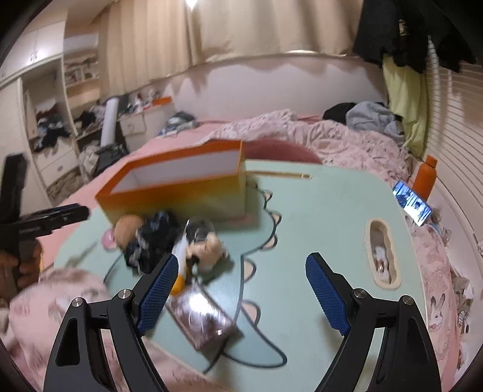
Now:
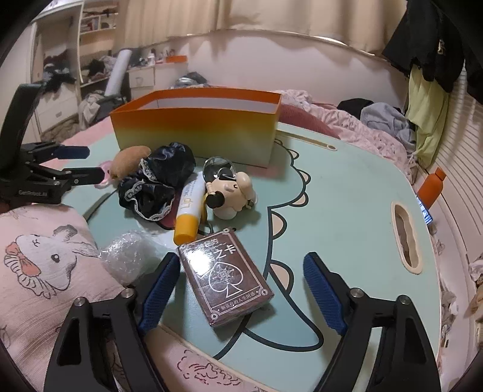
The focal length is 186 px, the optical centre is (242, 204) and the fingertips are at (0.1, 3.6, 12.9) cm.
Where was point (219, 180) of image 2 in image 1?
[193, 244]
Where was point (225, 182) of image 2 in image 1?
[198, 244]
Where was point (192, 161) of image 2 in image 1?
[176, 225]
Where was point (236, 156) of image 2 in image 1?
[212, 213]
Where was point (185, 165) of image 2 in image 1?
[170, 231]
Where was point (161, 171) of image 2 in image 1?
[152, 240]
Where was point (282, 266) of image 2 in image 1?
[251, 303]
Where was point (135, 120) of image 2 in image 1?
[117, 200]
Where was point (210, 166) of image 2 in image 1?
[189, 228]
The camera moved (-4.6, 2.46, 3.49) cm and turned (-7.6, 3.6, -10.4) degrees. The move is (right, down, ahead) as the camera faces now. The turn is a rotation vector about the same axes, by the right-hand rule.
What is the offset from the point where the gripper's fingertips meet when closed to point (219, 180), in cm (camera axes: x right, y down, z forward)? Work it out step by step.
Match in image 1: (193, 244)
Lens distortion: small
With the camera's turn undone = (193, 244) rotated by (7.6, -3.6, 10.4) degrees = (177, 209)
Parallax in x = 177 − 219 = -42 px
Pixels from centre = 177 − 242 = -65 px
Depth = (focal length × move right − pixels from centre × move ahead) ÷ parallax = (186 × (-4.6) − (-65) × 3.49) ÷ (-42) = (-855.6 − (-226.85)) ÷ (-42) = -628.75 ÷ (-42) = 15.0 cm
Right of the camera = (x − centre x) × depth ÷ focal length = (219 − 242) × 15.0 ÷ 186 = -1.9 cm
Down from the camera = (y − centre y) × depth ÷ focal length = (180 − 204) × 15.0 ÷ 186 = -1.9 cm
Offset = (right, down, depth) − fingertips = (-1.9, -1.9, 15.0) − (0.1, 3.6, 12.9) = (-2.0, -5.5, 2.1) cm
Between the fingers? no
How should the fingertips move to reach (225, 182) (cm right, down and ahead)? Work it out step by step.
Match in image 1: (198, 244)
Lens distortion: small
With the camera's turn undone = (198, 244) rotated by (7.6, -3.6, 10.4) degrees = (182, 210)
Parallax in x = 182 − 225 = -43 px
Pixels from centre = 182 − 242 = -60 px
Depth = (focal length × move right − pixels from centre × move ahead) ÷ parallax = (186 × (-4.6) − (-60) × 3.49) ÷ (-43) = (-855.6 − (-209.4)) ÷ (-43) = -646.2 ÷ (-43) = 15.0 cm
Right of the camera = (x − centre x) × depth ÷ focal length = (225 − 242) × 15.0 ÷ 186 = -1.4 cm
Down from the camera = (y − centre y) × depth ÷ focal length = (182 − 204) × 15.0 ÷ 186 = -1.8 cm
Offset = (right, down, depth) − fingertips = (-1.4, -1.8, 15.0) − (0.1, 3.6, 12.9) = (-1.5, -5.4, 2.1) cm
Between the fingers? no
